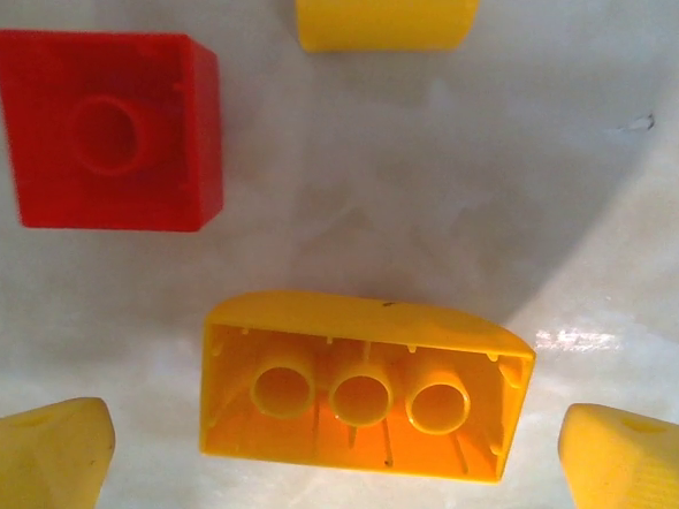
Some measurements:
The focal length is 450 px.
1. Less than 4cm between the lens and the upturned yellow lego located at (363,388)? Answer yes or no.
No.
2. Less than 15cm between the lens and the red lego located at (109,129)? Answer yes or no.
Yes.
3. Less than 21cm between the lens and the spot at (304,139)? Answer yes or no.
Yes.
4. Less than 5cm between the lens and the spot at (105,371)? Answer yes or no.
No.
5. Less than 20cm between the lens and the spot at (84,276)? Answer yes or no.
Yes.
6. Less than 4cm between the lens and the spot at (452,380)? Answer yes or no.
No.
